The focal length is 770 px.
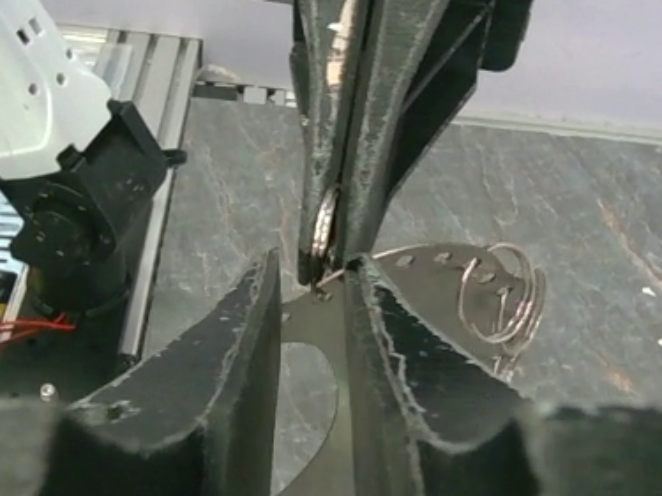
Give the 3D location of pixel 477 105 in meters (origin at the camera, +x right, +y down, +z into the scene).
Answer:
(0.157, -0.154, 0.813)

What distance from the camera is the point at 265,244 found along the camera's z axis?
1.922 ft

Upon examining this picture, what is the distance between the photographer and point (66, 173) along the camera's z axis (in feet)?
1.304

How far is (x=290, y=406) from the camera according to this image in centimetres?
50.0

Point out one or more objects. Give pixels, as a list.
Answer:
- keyring (526, 309)

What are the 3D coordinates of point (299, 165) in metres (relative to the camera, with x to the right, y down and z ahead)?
(-0.027, -0.071, 0.647)

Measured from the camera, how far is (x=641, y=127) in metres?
0.754

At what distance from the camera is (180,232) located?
22.90 inches

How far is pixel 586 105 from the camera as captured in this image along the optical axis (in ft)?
2.646

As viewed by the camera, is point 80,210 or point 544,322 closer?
point 80,210

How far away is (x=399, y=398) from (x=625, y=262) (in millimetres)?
593

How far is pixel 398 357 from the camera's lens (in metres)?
0.094

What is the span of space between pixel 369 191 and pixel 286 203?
465mm

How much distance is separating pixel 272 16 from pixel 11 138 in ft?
1.258

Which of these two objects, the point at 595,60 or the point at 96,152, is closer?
the point at 96,152

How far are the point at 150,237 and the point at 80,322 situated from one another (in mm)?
93

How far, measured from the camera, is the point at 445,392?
8.3cm

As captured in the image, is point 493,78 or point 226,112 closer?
point 226,112
